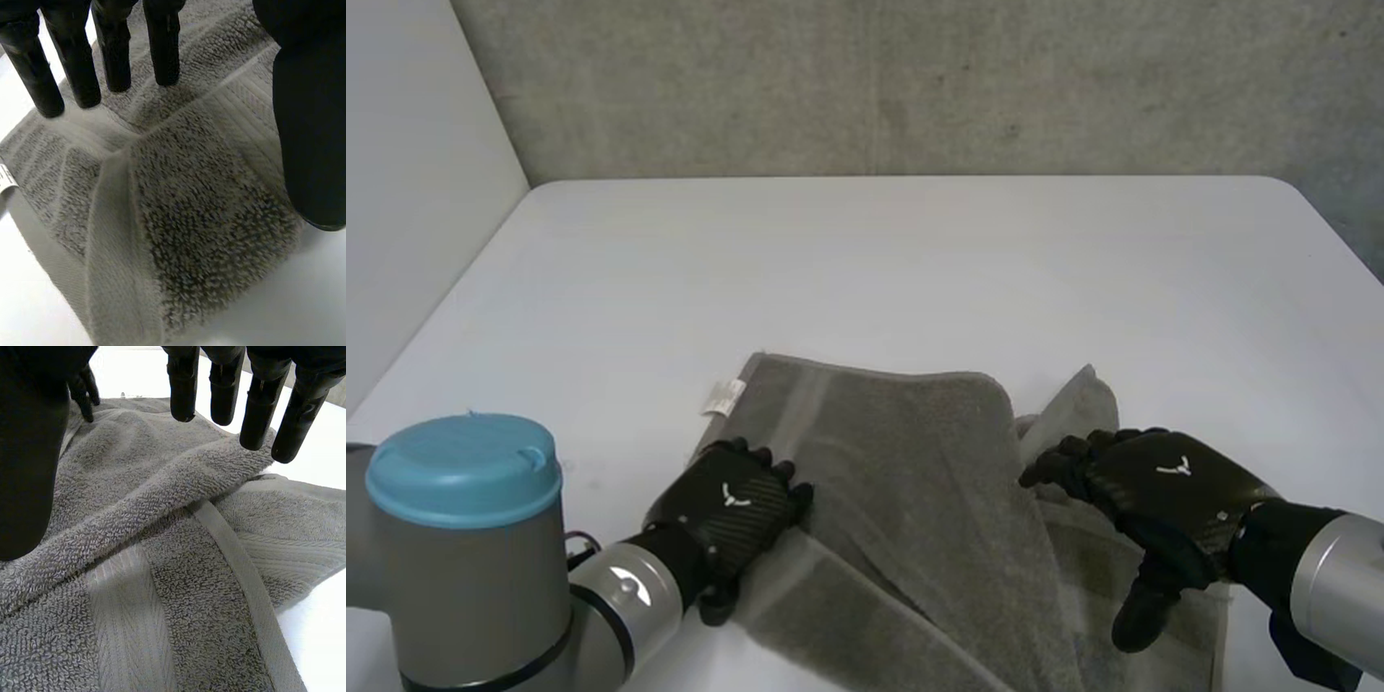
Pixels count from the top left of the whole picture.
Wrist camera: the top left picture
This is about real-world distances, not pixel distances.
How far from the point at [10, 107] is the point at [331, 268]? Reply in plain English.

The point at [10, 107] lies at a distance from the point at [331, 268] of about 0.414 m.

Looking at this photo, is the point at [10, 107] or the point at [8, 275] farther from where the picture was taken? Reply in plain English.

Checking the point at [10, 107] against the point at [8, 275], the farther from the camera turns out to be the point at [10, 107].

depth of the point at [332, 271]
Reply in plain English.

The z-distance from the camera to the point at [332, 271] is 0.121 m.

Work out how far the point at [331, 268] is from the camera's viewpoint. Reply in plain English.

As far as I can tell, the point at [331, 268] is 0.122 m from the camera.

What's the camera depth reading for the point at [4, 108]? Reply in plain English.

The point at [4, 108] lies at roughly 0.412 m from the camera.

